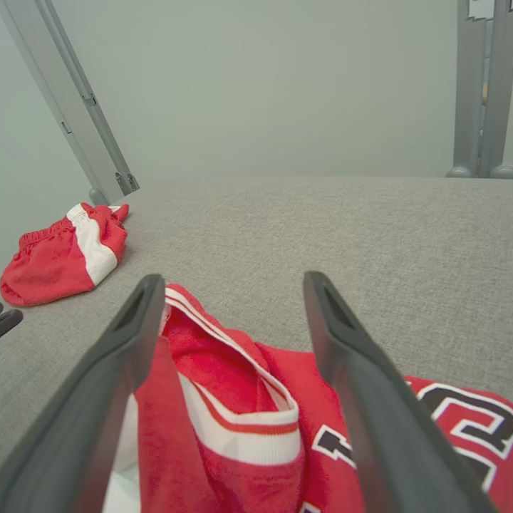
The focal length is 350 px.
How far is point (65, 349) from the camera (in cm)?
31.8
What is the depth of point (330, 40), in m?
0.610
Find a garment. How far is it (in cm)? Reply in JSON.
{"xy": [68, 255], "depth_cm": 40.3}
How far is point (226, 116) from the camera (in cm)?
84.0
